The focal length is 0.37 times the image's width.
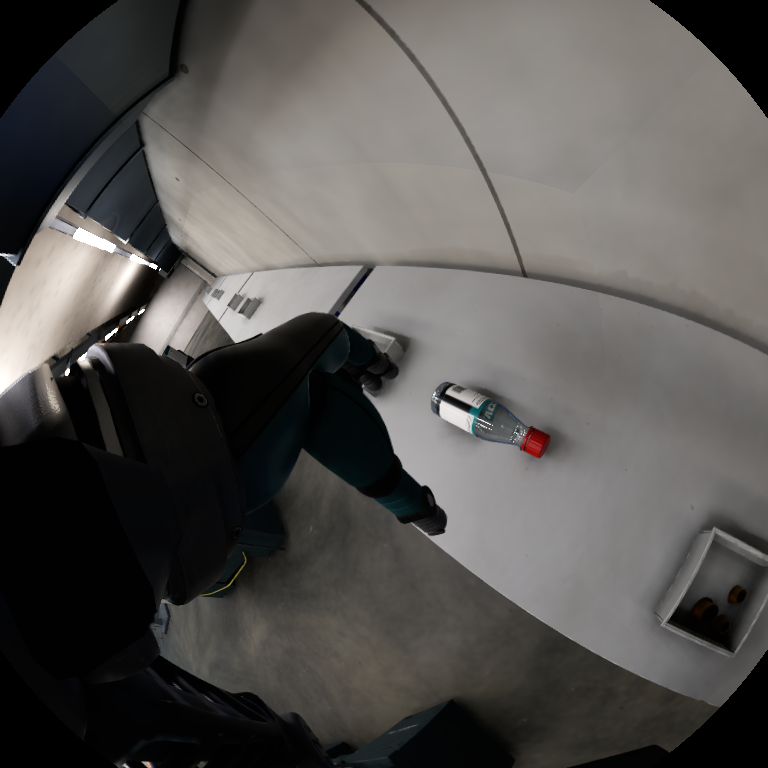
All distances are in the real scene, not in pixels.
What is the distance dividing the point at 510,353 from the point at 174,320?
43.383 feet

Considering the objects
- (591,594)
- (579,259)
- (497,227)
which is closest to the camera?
(591,594)

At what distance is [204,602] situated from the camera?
7.407ft

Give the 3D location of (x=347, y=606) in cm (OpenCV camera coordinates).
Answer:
(-24.3, 148.0, 145.3)

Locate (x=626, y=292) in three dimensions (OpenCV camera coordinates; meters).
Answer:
(0.458, -0.173, 0.372)

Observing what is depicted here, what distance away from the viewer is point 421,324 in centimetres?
59.4

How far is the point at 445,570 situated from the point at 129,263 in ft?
17.336

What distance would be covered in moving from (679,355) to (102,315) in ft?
18.566

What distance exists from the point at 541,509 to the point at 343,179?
0.795 metres

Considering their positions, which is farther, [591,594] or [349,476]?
[591,594]

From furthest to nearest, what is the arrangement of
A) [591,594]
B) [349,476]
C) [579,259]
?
[579,259]
[591,594]
[349,476]

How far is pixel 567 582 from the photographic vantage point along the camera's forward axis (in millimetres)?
236

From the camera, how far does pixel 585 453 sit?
0.302m

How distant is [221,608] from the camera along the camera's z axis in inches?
80.97

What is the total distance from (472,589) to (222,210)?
2.456 meters

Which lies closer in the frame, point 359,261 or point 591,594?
point 591,594

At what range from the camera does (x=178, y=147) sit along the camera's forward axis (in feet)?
2.169

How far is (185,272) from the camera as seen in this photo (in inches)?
360.97

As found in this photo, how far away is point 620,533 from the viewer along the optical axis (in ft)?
0.739

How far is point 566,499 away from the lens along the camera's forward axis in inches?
11.47

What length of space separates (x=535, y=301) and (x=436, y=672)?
5.974 ft

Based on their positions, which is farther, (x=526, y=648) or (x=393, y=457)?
(x=526, y=648)

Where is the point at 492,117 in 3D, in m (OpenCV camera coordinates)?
(0.156, -0.384, 0.253)
